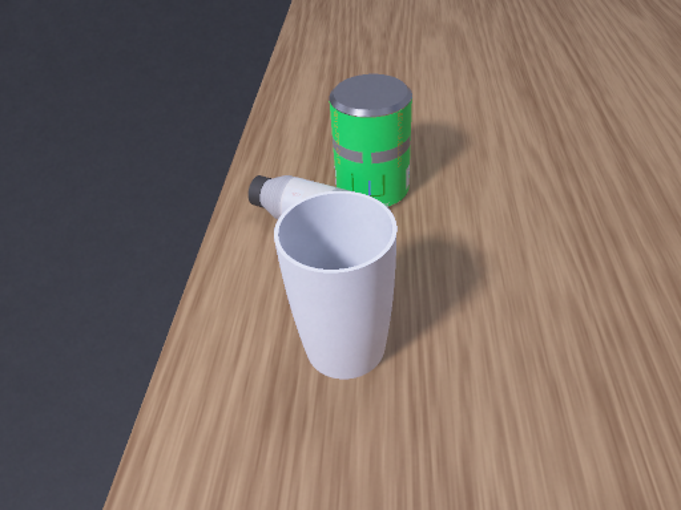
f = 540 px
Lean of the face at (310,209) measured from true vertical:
0 deg
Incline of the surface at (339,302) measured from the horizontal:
89 deg
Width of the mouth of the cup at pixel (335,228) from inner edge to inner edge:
71 mm
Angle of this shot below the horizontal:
44 deg
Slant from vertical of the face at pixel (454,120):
90 deg
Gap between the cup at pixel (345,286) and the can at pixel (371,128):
122 mm
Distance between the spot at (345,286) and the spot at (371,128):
197 mm
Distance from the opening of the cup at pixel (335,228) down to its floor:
116 mm
